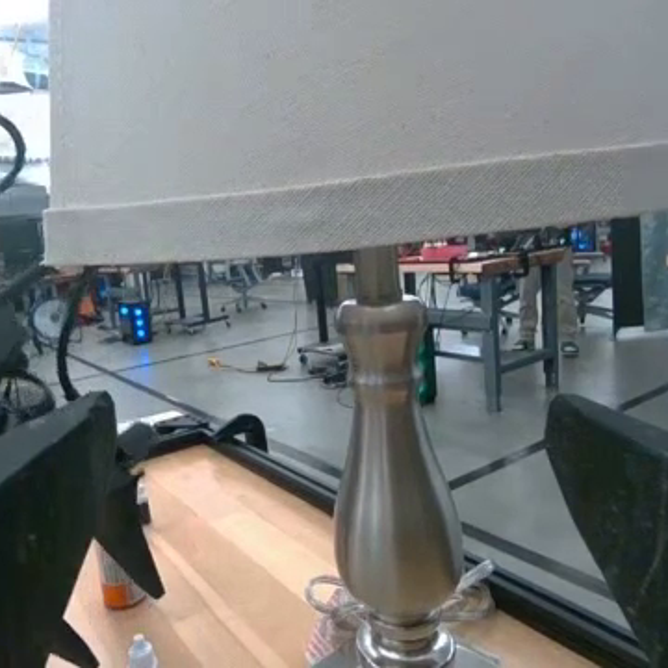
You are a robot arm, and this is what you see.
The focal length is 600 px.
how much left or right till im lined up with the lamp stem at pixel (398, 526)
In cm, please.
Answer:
right 4.6 cm
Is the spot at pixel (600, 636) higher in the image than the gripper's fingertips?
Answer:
no
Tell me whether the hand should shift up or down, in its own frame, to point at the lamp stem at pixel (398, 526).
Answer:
down
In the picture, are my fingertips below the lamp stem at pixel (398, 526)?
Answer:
no
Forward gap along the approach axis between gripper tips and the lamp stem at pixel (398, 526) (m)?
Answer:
0.118 m
